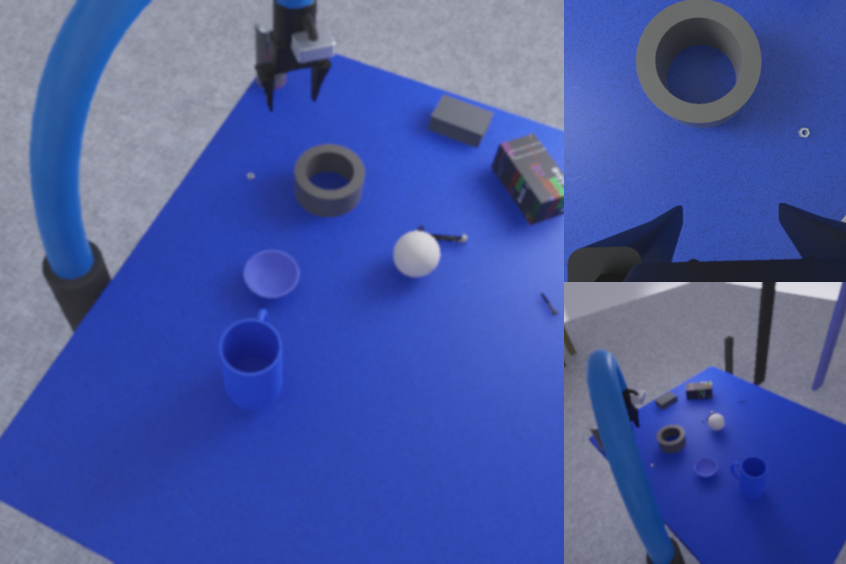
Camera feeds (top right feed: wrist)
Prompt: How far is the roll of tape near <686, 34> from my fingertips?
Response: 170 mm

Prompt: How far is the nut near <806, 132> from my fingertips?
Response: 134 mm

